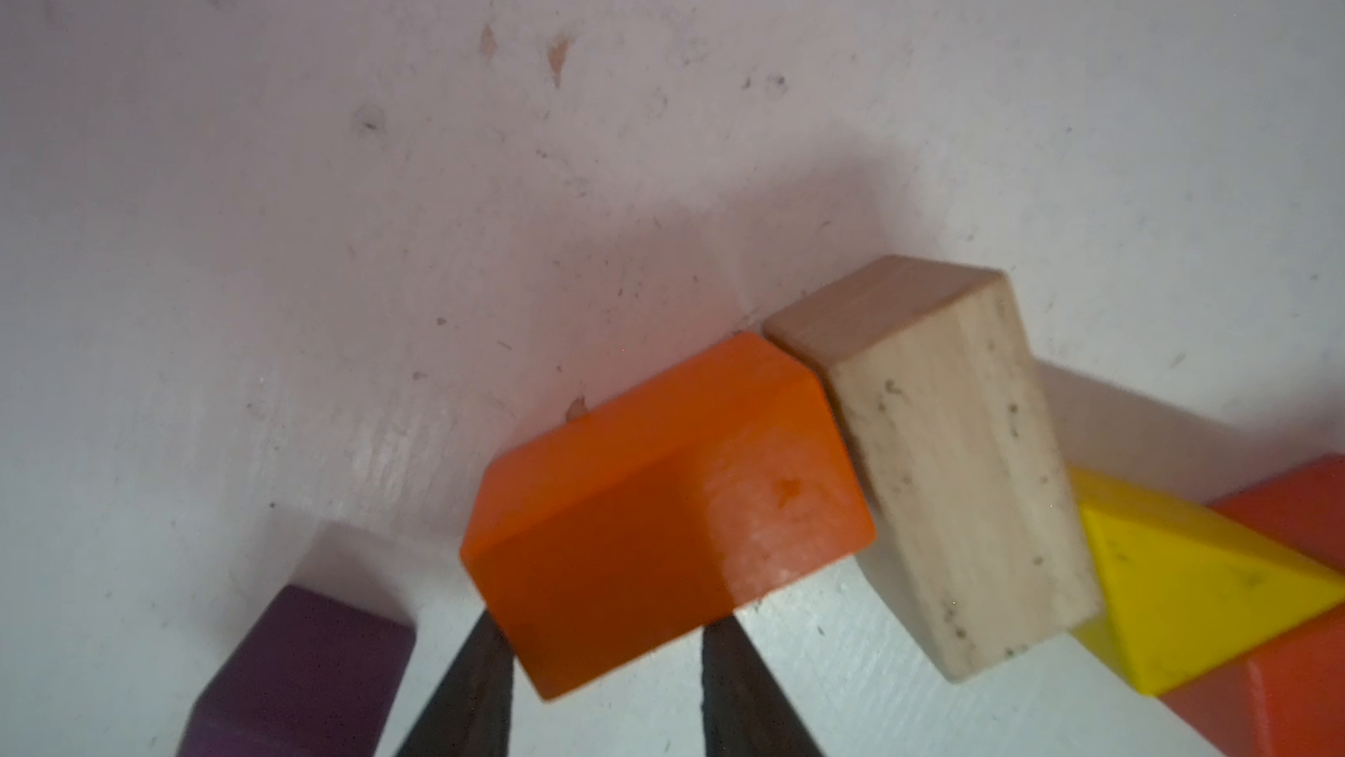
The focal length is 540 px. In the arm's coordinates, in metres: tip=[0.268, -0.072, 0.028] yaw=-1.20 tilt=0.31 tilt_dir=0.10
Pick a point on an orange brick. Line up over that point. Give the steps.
Orange brick: at (661, 504)
Where the gripper would land: (600, 632)
Offset right in the image ≈ 0.008 m
Offset up in the image ≈ 0.028 m
Image right, in the arm's axes = (cos(yaw), sin(yaw)) = (cos(-1.20), sin(-1.20)) = (0.362, -0.932)
Image up, in the arm's axes = (-sin(yaw), cos(yaw)) = (0.932, 0.362)
Move = offset right × image right + offset up × image up = 0.008 × (0.362, -0.932) + 0.028 × (0.932, 0.362) = (0.029, 0.003) m
New position = tip + move = (0.268, -0.072) + (0.029, 0.003) = (0.297, -0.069) m
Distance to move = √(0.029² + 0.003²) = 0.029 m
Already lined up (within 0.02 m)? 0.029 ≥ 0.02, so no
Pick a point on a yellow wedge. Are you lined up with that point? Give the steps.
Yellow wedge: at (1194, 596)
Where the gripper would land: (600, 632)
Offset right in the image ≈ 0.098 m
Offset up in the image ≈ 0.010 m
Image right, in the arm's axes = (cos(yaw), sin(yaw)) = (cos(-1.20), sin(-1.20)) = (0.362, -0.932)
Image up, in the arm's axes = (-sin(yaw), cos(yaw)) = (0.932, 0.362)
Move = offset right × image right + offset up × image up = 0.098 × (0.362, -0.932) + 0.010 × (0.932, 0.362) = (0.045, -0.088) m
New position = tip + move = (0.268, -0.072) + (0.045, -0.088) = (0.313, -0.160) m
Distance to move = √(0.045² + (-0.088)²) = 0.099 m
Lined up (within 0.02 m)? 0.099 ≥ 0.02, so no
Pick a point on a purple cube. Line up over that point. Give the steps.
Purple cube: at (305, 680)
Where the gripper would land: (600, 632)
Offset right in the image ≈ -0.052 m
Offset up in the image ≈ -0.008 m
Image right, in the arm's axes = (cos(yaw), sin(yaw)) = (cos(-1.20), sin(-1.20)) = (0.362, -0.932)
Image up, in the arm's axes = (-sin(yaw), cos(yaw)) = (0.932, 0.362)
Move = offset right × image right + offset up × image up = -0.052 × (0.362, -0.932) + (-0.008) × (0.932, 0.362) = (-0.026, 0.046) m
New position = tip + move = (0.268, -0.072) + (-0.026, 0.046) = (0.242, -0.026) m
Distance to move = √((-0.026)² + 0.046²) = 0.053 m
Already lined up (within 0.02 m)? 0.053 ≥ 0.02, so no
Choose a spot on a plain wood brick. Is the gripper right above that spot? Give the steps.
Plain wood brick: at (953, 473)
Where the gripper would land: (600, 632)
Offset right in the image ≈ 0.053 m
Offset up in the image ≈ 0.032 m
Image right, in the arm's axes = (cos(yaw), sin(yaw)) = (cos(-1.20), sin(-1.20)) = (0.362, -0.932)
Image up, in the arm's axes = (-sin(yaw), cos(yaw)) = (0.932, 0.362)
Move = offset right × image right + offset up × image up = 0.053 × (0.362, -0.932) + 0.032 × (0.932, 0.362) = (0.049, -0.038) m
New position = tip + move = (0.268, -0.072) + (0.049, -0.038) = (0.317, -0.110) m
Distance to move = √(0.049² + (-0.038)²) = 0.062 m
Lined up (within 0.02 m)? 0.062 ≥ 0.02, so no
